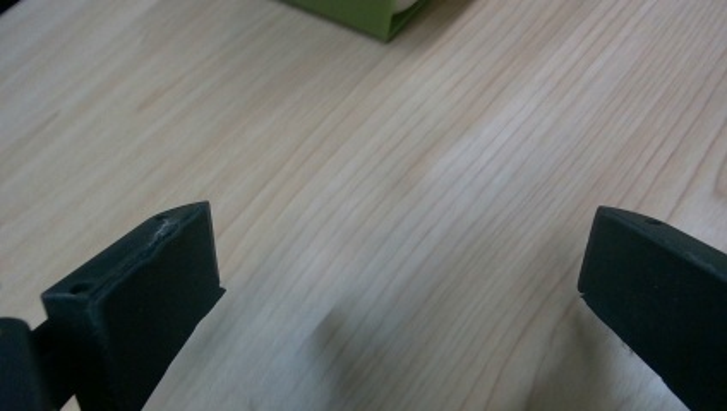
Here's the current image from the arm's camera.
Please tell me the depth of the green box located at <366, 16> as seen from the camera.
(A) 6.3in
(B) 3.1in
A
what is the distance from camera to the spot at <119, 33> minus the distance to the spot at <566, 141>
(A) 7.1in
(B) 4.8in
(C) 10.5in
B
Checking: how far is the spot at <486, 59> from my camera right now?
(A) 5.8in
(B) 30.8in
(C) 10.1in
(D) 17.7in
A
Check whether the spot at <290, 72> lies at a greater depth than the spot at <38, 36>.
(A) Yes
(B) No
B
Depth to the spot at <376, 19>, please.
(A) 6.1in
(B) 10.6in
A
i need the depth for the spot at <42, 240>
(A) 4.3in
(B) 6.7in
B
